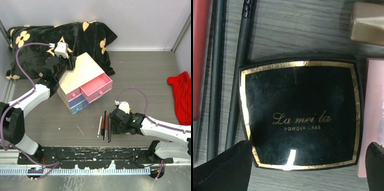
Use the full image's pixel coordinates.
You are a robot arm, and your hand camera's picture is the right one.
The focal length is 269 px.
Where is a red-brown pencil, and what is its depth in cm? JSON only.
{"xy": [194, 56], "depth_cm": 14.6}
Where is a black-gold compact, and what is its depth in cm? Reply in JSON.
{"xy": [301, 114], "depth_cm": 14.3}
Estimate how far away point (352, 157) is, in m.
0.153
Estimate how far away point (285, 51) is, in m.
0.151
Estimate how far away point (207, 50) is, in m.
0.153
